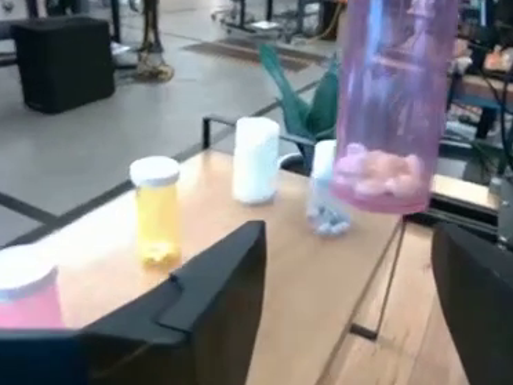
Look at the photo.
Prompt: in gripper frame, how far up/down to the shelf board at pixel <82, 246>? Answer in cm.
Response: down by 8.9

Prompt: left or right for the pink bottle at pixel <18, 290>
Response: left

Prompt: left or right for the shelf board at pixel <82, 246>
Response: left

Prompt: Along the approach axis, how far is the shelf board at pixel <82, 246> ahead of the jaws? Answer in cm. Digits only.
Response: 15.1

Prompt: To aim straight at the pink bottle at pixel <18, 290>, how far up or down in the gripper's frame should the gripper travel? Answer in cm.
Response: down by 4.4

